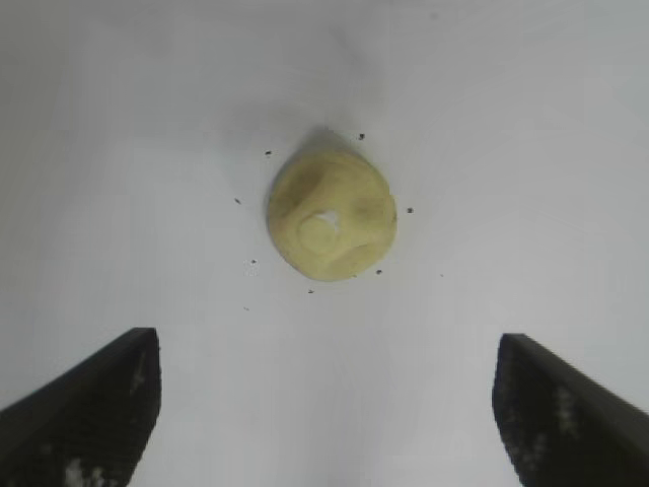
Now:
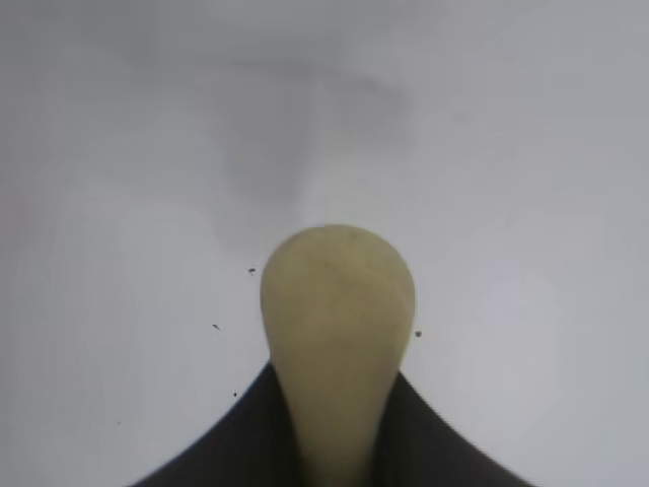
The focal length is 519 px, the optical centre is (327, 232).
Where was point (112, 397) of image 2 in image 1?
[152, 262]
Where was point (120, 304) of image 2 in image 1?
[161, 180]
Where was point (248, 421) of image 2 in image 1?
on the gripper
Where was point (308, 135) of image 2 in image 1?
[326, 32]
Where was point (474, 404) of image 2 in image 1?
[461, 277]
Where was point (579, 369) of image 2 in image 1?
[554, 249]
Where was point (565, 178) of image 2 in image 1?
[546, 74]
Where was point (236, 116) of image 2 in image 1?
[265, 13]
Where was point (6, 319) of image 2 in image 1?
[65, 190]
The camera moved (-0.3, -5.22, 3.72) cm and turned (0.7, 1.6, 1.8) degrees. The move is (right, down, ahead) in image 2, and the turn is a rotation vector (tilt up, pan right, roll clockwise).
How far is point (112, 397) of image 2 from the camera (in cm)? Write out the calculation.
In image 1: (152, 262)
Lens distortion: small
Without the rotation = (152, 262) rotated by (-0.7, -1.6, -1.8) degrees = (137, 274)
Shift in y = 274 − 397 = -123 px
Pixels from centre = 274 − 232 = 42 px
Depth = (focal length × move down − pixels from centre × move ahead) ÷ shift = (519 × (-5.22) − 42 × 3.72) ÷ (-123) = (-2709.18 − 156.24) ÷ (-123) = -2865.42 ÷ (-123) = 23.3 cm
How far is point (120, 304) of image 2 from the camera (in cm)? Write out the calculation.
In image 1: (161, 180)
Lens distortion: small
Without the rotation = (161, 180) rotated by (-0.7, -1.6, -1.8) degrees = (144, 191)
Shift in y = 191 − 304 = -113 px
Pixels from centre = 191 − 232 = -41 px
Depth = (focal length × move down − pixels from centre × move ahead) ÷ shift = (519 × (-5.22) − (-41) × 3.72) ÷ (-113) = (-2709.18 − (-152.52)) ÷ (-113) = -2556.66 ÷ (-113) = 22.6 cm
